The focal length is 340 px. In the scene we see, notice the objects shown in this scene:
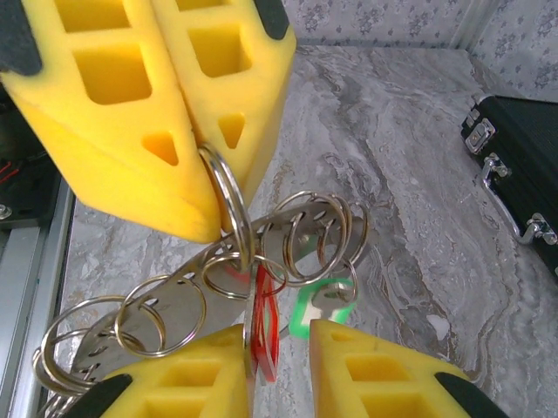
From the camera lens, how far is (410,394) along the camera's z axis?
5.8 cm

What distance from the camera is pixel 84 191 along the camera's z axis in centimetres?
6.4

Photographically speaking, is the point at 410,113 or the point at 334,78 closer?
the point at 410,113

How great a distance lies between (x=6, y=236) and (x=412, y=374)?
0.341 m

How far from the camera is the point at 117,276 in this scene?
275 mm

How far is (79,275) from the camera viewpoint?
270 millimetres

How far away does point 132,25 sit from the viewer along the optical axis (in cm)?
5.8

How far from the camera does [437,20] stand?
0.701 meters

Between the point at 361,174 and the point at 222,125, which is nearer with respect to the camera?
the point at 222,125

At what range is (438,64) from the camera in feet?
2.121

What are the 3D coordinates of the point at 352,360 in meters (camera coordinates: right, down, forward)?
(0.015, 0.032, 0.071)

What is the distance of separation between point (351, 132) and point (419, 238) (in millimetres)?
175

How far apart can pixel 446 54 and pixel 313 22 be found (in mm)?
282

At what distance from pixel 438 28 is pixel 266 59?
0.813 metres

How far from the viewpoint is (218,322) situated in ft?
0.353

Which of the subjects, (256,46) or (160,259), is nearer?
(256,46)

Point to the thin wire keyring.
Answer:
(235, 218)

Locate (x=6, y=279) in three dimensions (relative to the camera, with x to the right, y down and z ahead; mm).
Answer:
(-213, 55, 262)

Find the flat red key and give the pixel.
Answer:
[264,353]
